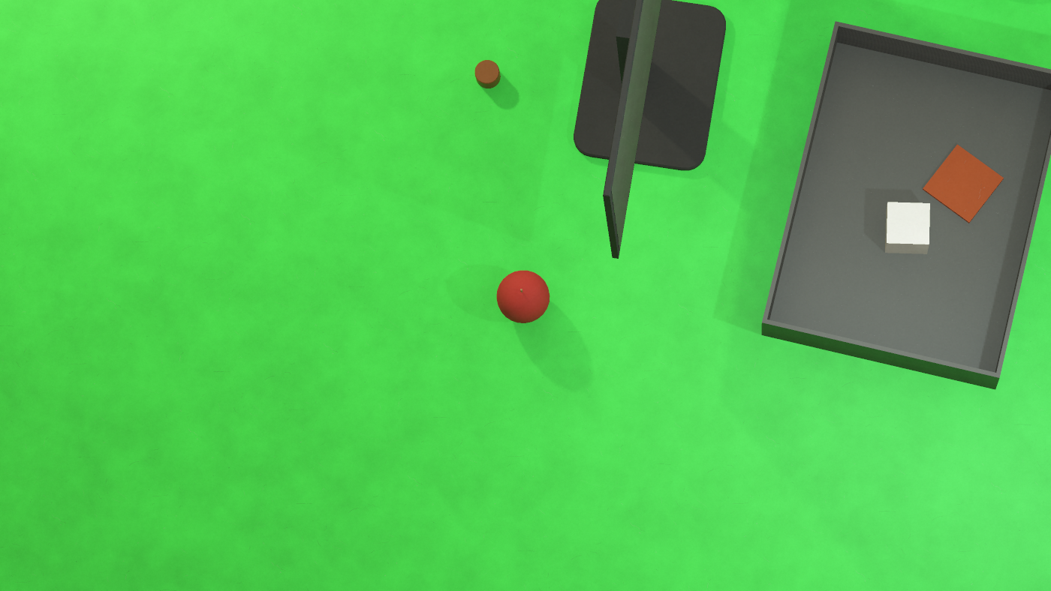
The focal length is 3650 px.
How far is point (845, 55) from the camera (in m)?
4.660
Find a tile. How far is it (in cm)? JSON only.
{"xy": [963, 184], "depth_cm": 461.0}
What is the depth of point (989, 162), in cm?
461.9
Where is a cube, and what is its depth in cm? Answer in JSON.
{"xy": [907, 228], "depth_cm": 455.2}
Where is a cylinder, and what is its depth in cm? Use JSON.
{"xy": [487, 73], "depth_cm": 466.0}
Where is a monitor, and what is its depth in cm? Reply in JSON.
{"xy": [650, 92], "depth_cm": 465.7}
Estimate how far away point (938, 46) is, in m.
4.581
